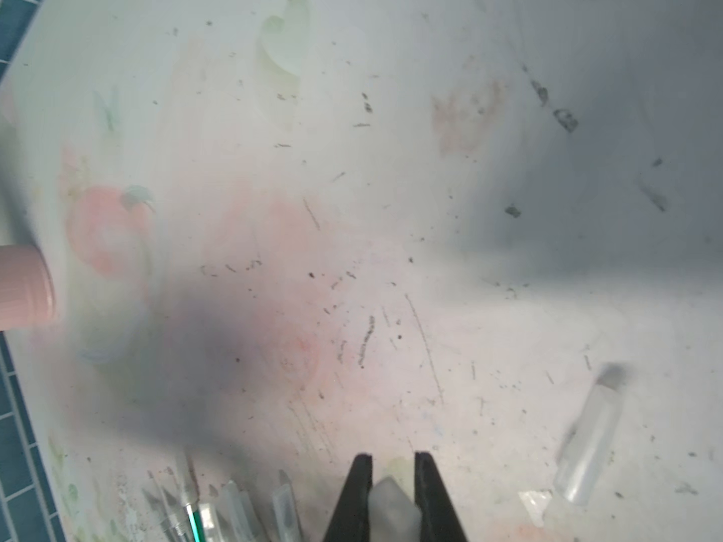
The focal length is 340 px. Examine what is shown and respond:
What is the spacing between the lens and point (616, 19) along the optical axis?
3.96 inches

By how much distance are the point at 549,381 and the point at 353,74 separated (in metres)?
0.148

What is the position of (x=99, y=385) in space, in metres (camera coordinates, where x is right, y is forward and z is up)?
(-0.286, 0.393, -0.118)

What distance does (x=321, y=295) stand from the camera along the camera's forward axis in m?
0.187

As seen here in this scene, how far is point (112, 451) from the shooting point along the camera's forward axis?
1.335 feet

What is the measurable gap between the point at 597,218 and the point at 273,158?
0.512 feet

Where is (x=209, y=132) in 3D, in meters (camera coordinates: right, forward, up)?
(-0.092, 0.217, 0.079)

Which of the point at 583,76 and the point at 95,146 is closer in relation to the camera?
the point at 583,76

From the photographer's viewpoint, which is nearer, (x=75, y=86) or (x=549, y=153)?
(x=549, y=153)

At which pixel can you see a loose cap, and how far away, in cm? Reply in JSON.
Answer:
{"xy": [589, 442], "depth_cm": 12.3}

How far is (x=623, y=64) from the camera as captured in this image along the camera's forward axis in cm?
10.1

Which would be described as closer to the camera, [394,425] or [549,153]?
[549,153]

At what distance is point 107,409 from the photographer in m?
0.392

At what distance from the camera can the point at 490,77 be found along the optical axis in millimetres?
123

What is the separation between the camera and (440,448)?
161 mm

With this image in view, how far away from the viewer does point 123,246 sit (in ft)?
1.001

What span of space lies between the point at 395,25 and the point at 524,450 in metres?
0.174

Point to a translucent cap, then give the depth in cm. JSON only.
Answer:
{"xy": [392, 516], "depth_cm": 7.3}

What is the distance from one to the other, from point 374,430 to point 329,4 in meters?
0.196
